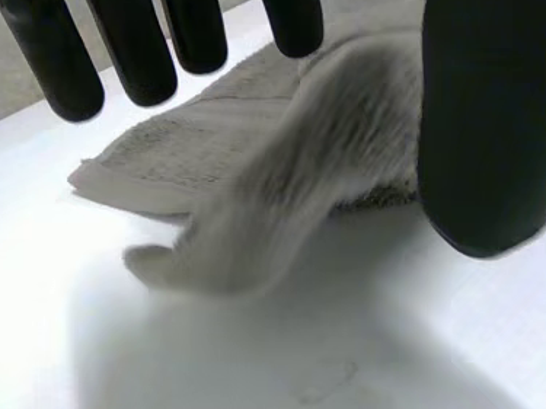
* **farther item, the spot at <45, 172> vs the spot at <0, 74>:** the spot at <0, 74>
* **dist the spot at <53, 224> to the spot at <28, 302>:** 68 mm
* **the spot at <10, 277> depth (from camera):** 281 mm
